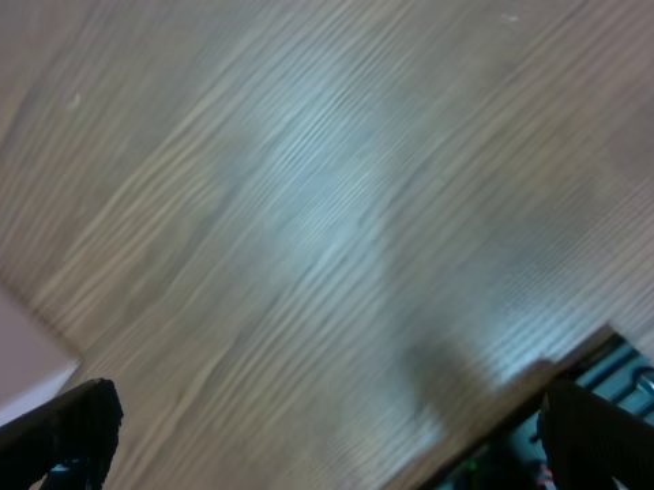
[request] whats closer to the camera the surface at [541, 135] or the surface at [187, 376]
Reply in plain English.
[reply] I'd say the surface at [541, 135].
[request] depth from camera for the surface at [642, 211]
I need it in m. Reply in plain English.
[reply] About 0.33 meters from the camera.
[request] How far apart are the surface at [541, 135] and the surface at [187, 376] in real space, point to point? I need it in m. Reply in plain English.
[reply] About 0.36 meters, straight-line.
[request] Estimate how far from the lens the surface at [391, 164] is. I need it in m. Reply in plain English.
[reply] I'd estimate 0.35 meters.
